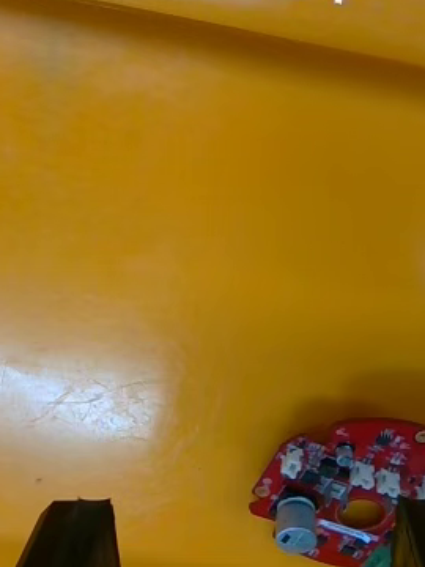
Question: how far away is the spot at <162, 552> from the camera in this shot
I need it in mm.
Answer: 282 mm

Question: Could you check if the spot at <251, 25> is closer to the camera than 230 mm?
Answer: yes

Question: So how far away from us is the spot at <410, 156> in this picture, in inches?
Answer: 7.9 in

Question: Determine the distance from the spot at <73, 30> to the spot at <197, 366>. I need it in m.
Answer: 0.127 m

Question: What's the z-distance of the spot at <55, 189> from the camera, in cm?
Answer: 21.2 cm

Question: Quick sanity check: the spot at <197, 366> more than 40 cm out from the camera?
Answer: no

